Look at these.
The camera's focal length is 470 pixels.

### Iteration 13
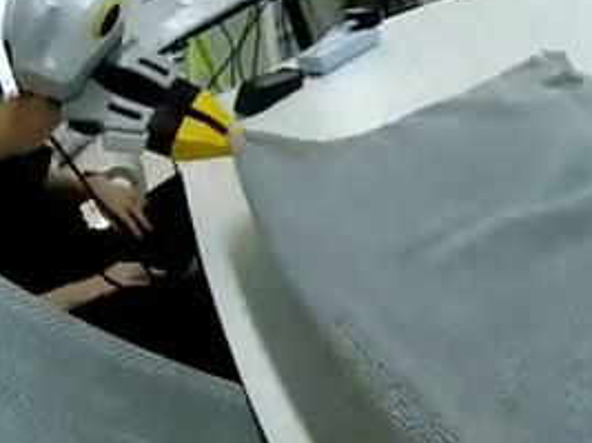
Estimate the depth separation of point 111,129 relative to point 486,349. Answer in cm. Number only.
10.1


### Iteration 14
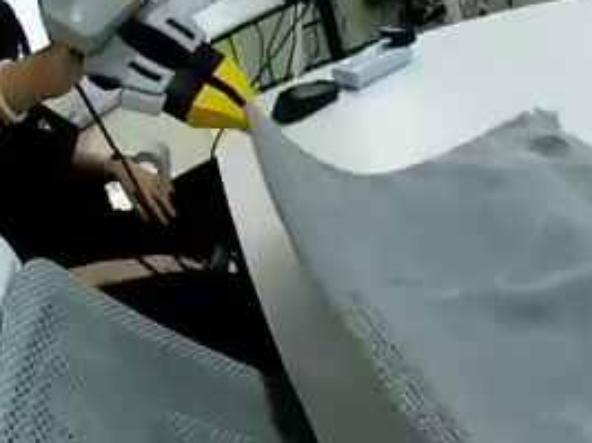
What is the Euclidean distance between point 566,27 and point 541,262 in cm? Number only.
57.1

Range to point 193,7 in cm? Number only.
416.2


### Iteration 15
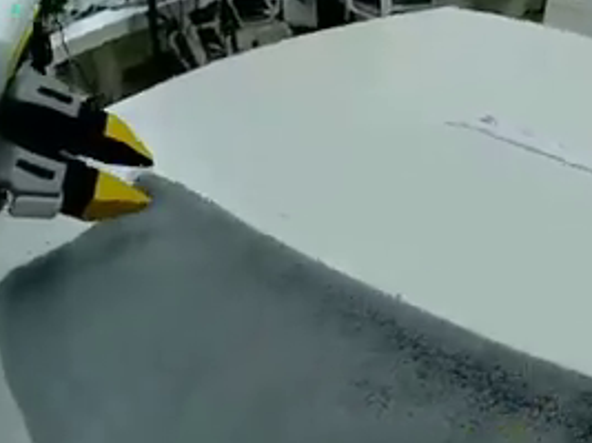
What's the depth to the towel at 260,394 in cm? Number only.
19.2

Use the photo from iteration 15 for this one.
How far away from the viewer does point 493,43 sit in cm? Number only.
70.4

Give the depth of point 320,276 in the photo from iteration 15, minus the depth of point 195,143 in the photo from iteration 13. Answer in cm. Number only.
-7.7

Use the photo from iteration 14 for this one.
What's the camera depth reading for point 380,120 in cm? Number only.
55.5

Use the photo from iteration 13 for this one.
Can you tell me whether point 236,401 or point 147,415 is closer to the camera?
point 147,415

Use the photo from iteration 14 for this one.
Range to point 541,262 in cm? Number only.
29.8

